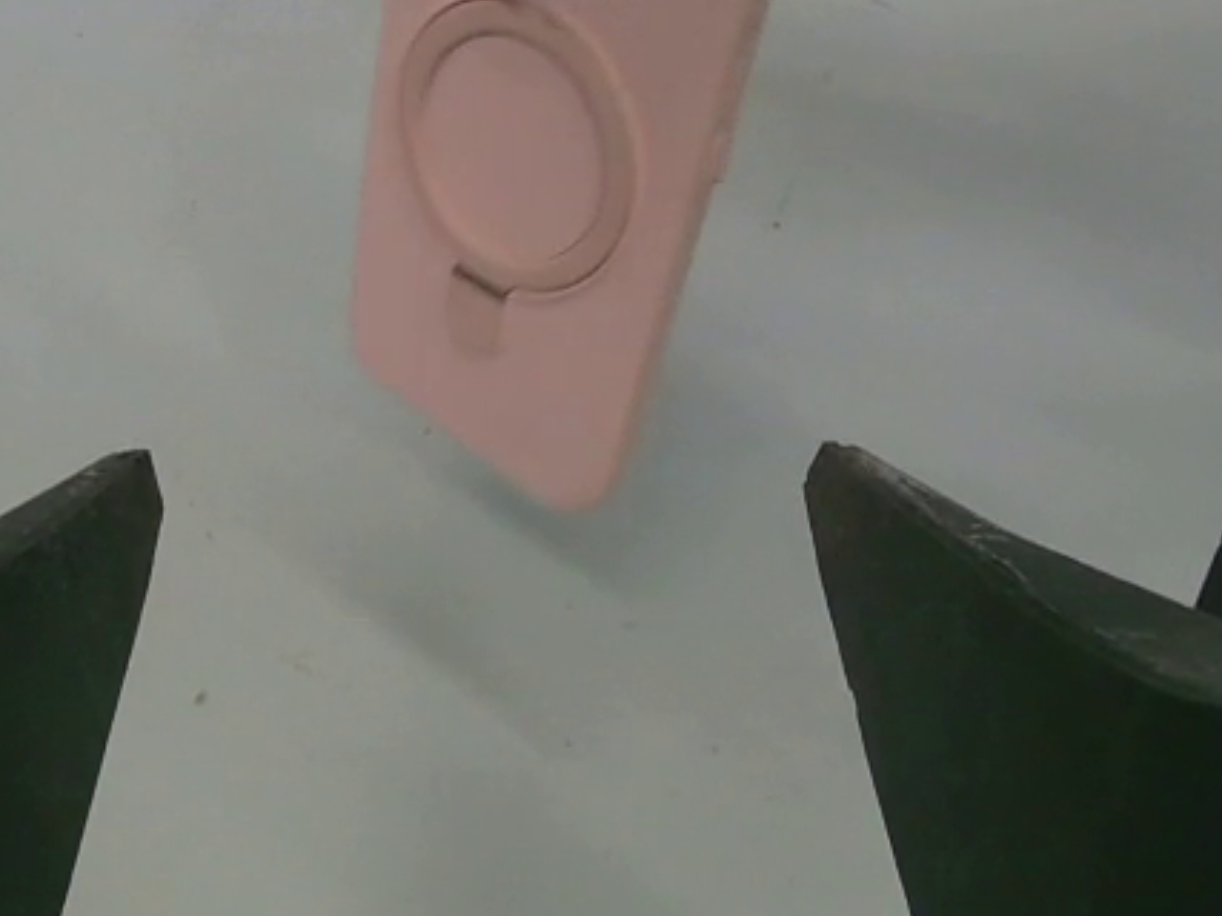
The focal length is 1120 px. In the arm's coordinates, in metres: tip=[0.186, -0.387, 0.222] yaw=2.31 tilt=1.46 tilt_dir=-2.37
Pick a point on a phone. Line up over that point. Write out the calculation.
Phone: pixel (556, 101)
Going straight down, the gripper lands at: (692, 761)
Error right in the image ~ 0.008 m (as if seen from straight overhead; perspective puts the point's pixel left of the landing spot)
Error up in the image ~ 0.070 m
Image right, in the arm's axes = (cos(yaw), sin(yaw)) = (cos(2.31), sin(2.31)) = (-0.674, 0.739)
Image up, in the arm's axes = (-sin(yaw), cos(yaw)) = (-0.739, -0.674)
Move = error right * image right + error up * image up = 0.008 * (-0.674, 0.739) + 0.070 * (-0.739, -0.674) = (-0.057, -0.041) m
New position = tip + move = (0.186, -0.387) + (-0.057, -0.041) = (0.129, -0.428) m
Distance to move = sqrt((-0.057)**2 + (-0.041)**2) = 0.070 m
Lined up before moving (within 0.02 m)? 0.070 >= 0.02, so no
